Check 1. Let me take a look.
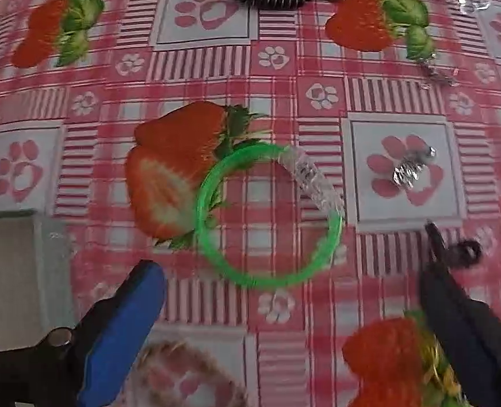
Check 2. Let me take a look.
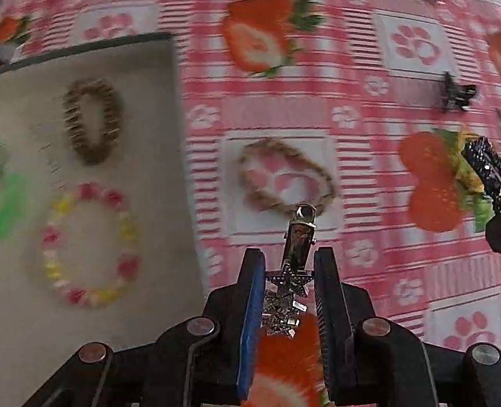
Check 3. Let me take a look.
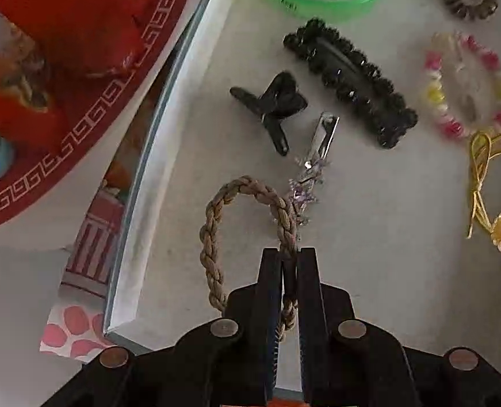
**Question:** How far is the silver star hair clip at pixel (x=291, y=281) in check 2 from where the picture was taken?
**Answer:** Estimated at 5.3 in.

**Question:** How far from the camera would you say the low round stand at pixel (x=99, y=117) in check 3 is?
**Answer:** That's 15.6 in.

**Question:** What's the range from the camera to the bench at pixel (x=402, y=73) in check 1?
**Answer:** Depth: 8.2 in.

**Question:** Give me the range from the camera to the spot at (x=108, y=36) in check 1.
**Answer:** Roughly 8.9 in.

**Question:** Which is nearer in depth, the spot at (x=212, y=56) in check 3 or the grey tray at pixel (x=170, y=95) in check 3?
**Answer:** Closer: the grey tray at pixel (x=170, y=95) in check 3

